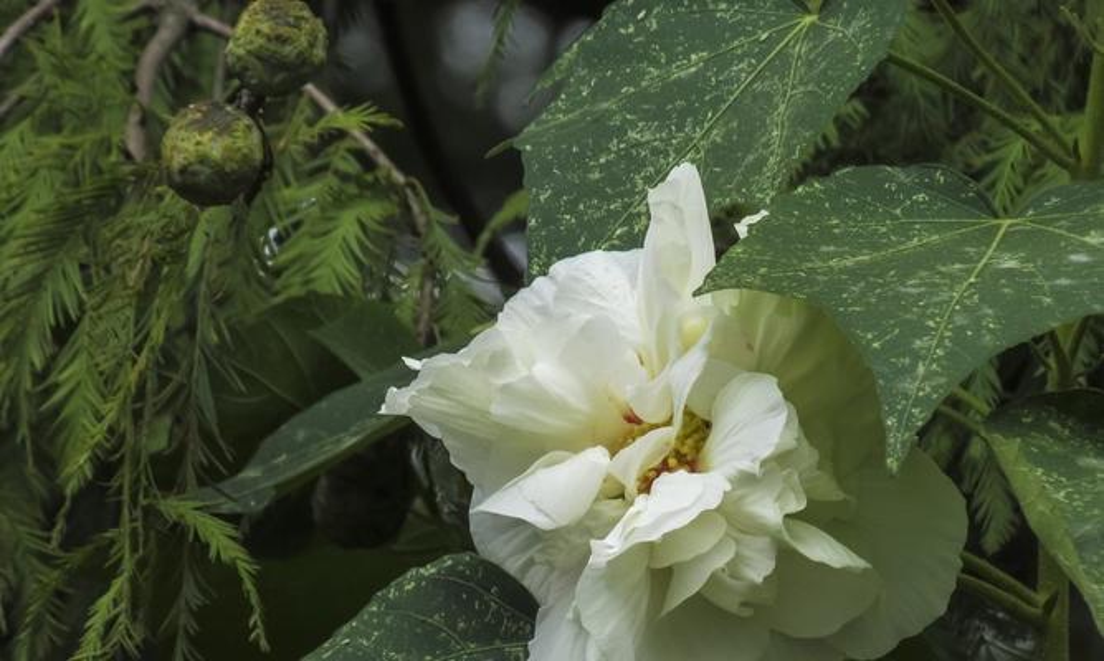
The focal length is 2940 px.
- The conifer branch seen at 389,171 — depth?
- 78.2 centimeters
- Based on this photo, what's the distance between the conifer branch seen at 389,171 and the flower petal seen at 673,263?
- 23.8 centimeters
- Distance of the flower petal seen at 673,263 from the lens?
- 55.5 centimeters
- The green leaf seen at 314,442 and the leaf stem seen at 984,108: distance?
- 17.3 centimeters
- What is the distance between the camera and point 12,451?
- 75.4 centimeters
